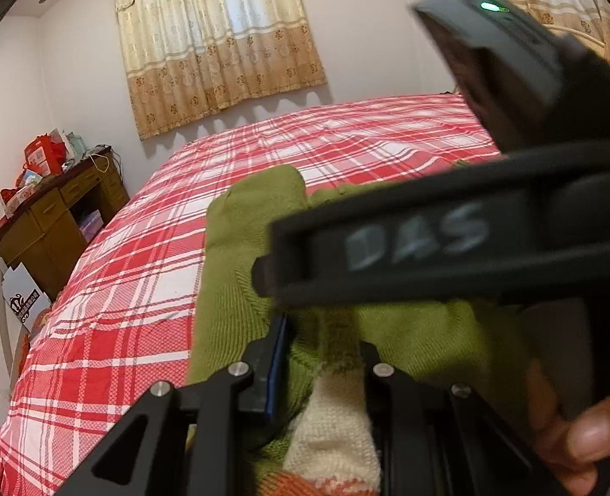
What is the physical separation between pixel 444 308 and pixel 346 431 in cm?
9.1

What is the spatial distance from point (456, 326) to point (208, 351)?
0.126 metres

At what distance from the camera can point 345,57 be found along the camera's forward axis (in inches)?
64.93

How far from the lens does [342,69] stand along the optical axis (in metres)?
1.705

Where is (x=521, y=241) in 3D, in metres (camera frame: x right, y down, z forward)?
(0.031, -0.001, 0.027)

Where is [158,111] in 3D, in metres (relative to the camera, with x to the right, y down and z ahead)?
(-1.109, -1.034, 1.534)

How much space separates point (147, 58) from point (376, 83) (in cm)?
185.1

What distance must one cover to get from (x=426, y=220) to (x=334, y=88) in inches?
85.71

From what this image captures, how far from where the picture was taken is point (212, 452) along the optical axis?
0.145ft

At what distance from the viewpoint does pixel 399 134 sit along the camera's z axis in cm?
47.5

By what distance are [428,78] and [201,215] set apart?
2.374 meters

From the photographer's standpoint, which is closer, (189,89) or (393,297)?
(393,297)

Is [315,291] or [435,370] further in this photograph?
[435,370]

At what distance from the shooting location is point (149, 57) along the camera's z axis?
127.9 cm

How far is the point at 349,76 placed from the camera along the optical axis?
174.9cm

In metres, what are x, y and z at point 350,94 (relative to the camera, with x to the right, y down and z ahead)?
(0.366, -1.254, 1.837)

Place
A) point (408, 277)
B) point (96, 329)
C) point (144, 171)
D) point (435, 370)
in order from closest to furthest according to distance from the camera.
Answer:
point (408, 277) → point (435, 370) → point (96, 329) → point (144, 171)

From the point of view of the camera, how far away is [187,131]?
5.703 feet

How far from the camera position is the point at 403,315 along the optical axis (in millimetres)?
126

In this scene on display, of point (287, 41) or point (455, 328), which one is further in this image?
point (287, 41)

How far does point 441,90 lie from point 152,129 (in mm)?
2343

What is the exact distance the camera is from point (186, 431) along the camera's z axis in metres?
0.060

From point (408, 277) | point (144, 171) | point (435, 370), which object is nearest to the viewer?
point (408, 277)
